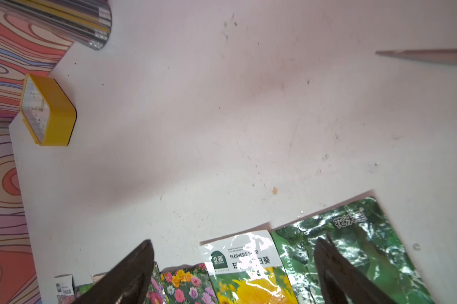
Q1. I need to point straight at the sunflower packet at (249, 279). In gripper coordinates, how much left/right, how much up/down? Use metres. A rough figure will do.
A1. right: 0.02; down: 0.15

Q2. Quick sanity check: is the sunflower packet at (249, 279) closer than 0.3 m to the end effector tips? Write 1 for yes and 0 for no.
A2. 1

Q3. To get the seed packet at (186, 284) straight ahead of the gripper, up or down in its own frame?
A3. down

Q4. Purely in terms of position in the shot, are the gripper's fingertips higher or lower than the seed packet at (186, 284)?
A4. higher

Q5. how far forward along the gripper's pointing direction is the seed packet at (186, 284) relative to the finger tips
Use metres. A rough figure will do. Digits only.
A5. 0.09

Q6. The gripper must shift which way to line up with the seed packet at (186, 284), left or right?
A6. left

